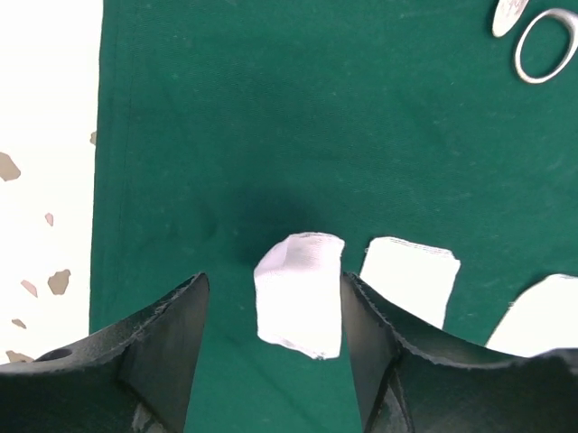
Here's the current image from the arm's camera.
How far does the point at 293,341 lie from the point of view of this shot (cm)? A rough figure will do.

20 centimeters

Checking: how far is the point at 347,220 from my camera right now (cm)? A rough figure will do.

18 centimeters

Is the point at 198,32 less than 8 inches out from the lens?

Yes

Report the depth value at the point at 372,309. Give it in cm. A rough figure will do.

10 centimeters

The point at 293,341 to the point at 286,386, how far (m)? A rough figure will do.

0.04 meters

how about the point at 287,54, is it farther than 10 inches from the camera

No

